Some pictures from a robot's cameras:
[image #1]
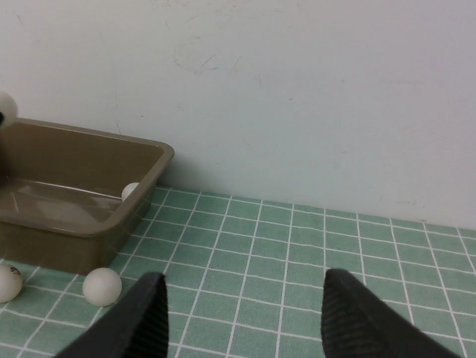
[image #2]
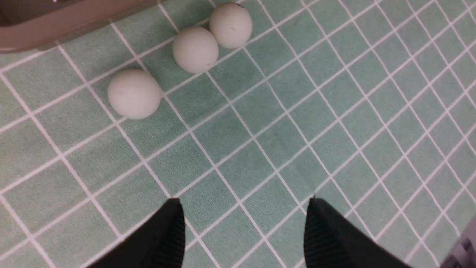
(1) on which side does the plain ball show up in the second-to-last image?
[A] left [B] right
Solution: [A] left
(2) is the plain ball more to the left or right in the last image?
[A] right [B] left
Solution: [B] left
